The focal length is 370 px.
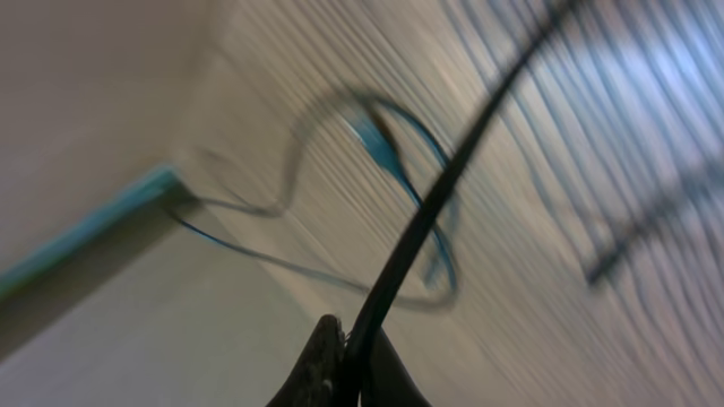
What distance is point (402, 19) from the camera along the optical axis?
0.17 m

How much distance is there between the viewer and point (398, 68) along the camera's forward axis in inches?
7.53

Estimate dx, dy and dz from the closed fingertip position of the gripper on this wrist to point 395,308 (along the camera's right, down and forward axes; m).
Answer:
(0.035, 0.067, 0.256)

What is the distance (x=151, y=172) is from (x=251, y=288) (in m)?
0.19

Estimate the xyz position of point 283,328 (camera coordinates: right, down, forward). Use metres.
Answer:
(-0.101, 0.169, 0.490)

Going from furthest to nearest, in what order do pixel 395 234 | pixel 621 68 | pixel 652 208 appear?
pixel 395 234
pixel 652 208
pixel 621 68

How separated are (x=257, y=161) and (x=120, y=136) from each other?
4.28 inches

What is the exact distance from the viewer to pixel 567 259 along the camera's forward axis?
0.21 m

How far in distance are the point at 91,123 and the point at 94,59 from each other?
0.07m

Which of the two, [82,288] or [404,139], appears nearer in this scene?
[404,139]

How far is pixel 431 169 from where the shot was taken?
221 millimetres

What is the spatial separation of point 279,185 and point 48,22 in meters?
0.19

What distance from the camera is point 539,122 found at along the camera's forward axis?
168 mm

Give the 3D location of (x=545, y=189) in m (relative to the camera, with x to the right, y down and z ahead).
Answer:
(0.095, -0.006, 0.187)

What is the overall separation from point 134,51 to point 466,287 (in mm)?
267

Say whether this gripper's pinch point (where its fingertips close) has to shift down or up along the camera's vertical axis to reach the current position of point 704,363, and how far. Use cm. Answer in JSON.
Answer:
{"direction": "down", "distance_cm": 5.3}

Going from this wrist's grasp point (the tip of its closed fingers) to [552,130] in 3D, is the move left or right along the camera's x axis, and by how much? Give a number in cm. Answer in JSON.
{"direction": "right", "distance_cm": 8.9}

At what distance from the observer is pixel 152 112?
298 mm

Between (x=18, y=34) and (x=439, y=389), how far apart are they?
0.45m

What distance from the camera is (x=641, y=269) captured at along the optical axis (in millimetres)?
184

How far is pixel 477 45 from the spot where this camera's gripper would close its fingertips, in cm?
13.5

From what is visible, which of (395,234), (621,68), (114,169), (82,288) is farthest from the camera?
(82,288)

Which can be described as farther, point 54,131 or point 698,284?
point 54,131

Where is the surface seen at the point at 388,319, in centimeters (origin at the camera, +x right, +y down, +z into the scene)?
(3.0, 12.0, 37.4)

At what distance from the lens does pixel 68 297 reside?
37.7 centimetres

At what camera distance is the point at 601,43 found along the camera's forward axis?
5.39 inches

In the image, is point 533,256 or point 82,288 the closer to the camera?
point 533,256
